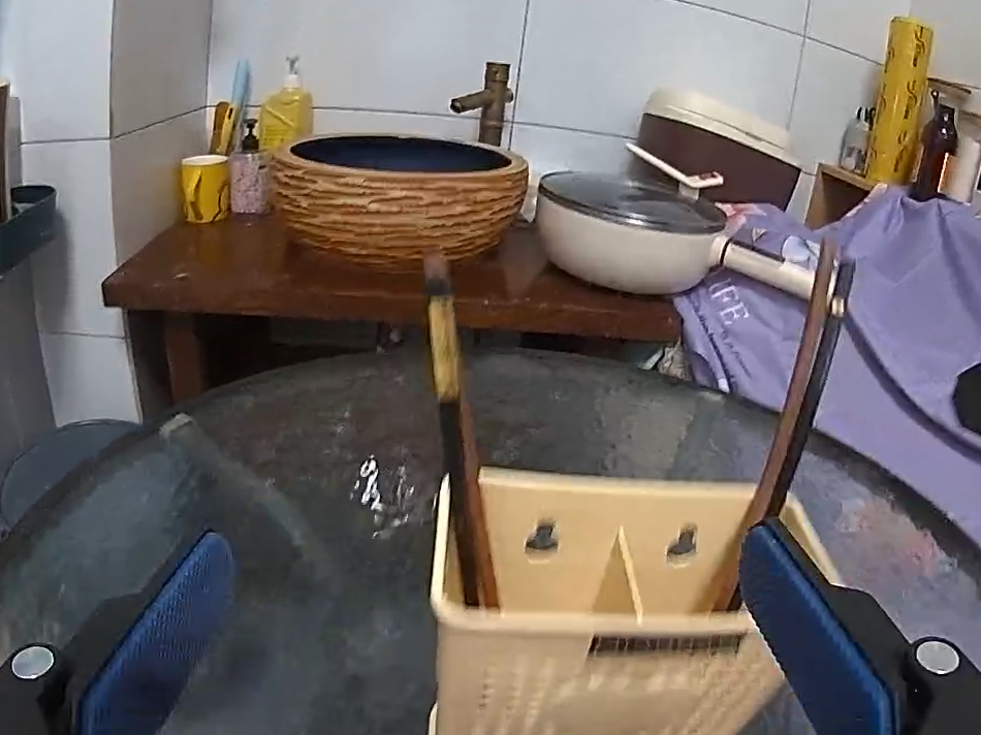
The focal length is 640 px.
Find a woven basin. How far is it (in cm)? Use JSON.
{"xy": [383, 202], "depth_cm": 77.2}
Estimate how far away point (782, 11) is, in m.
1.092
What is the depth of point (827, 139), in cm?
122.4
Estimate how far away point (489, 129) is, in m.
1.086
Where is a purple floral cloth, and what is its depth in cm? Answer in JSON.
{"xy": [951, 287], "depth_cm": 81.9}
